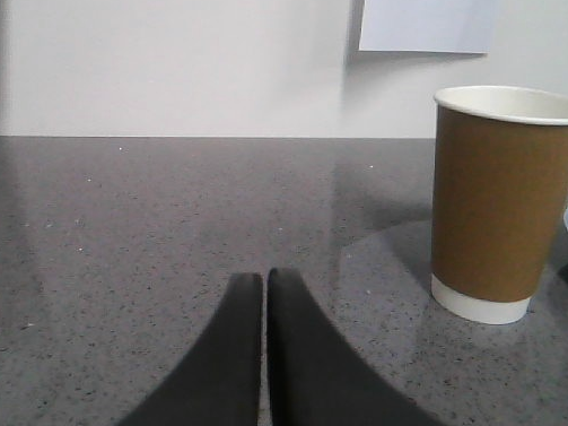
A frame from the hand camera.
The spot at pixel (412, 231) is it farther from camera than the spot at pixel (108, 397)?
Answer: yes
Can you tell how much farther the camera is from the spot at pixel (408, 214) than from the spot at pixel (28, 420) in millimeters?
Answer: 252
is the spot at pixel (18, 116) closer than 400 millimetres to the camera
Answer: no
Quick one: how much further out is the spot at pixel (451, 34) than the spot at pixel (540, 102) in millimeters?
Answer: 324
